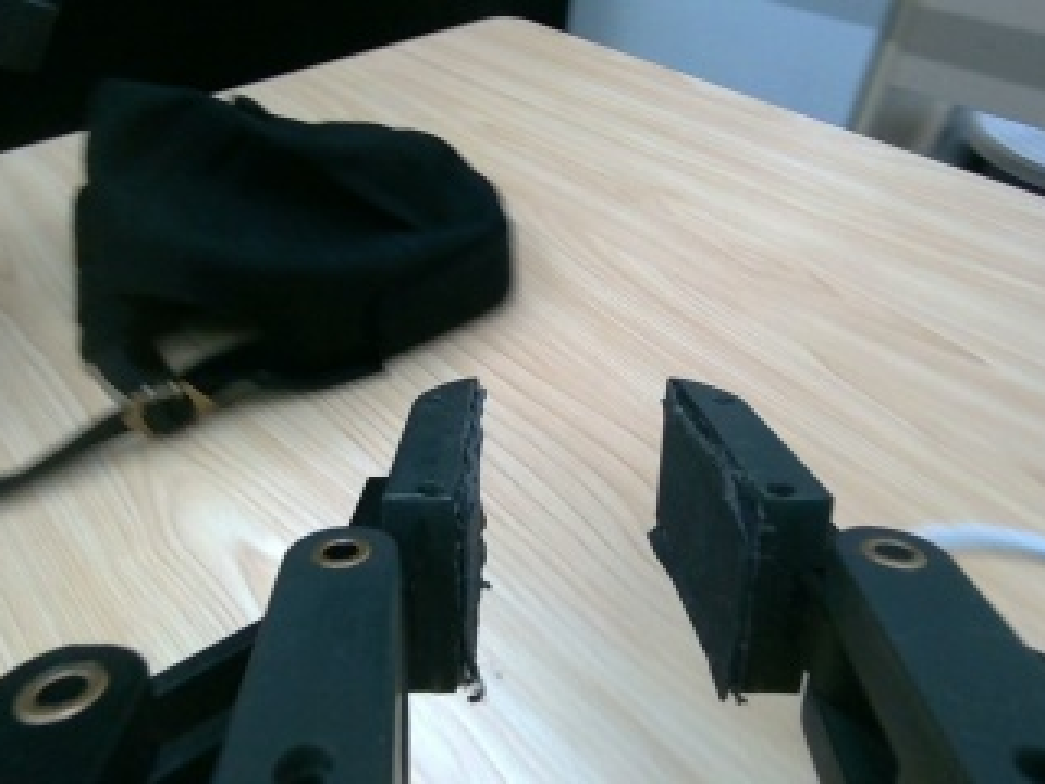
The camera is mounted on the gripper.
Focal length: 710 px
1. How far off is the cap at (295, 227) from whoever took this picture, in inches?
Approx. 10.8 inches
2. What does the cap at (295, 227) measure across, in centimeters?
Approx. 10.7 centimeters
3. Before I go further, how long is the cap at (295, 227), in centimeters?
Approx. 17.3 centimeters
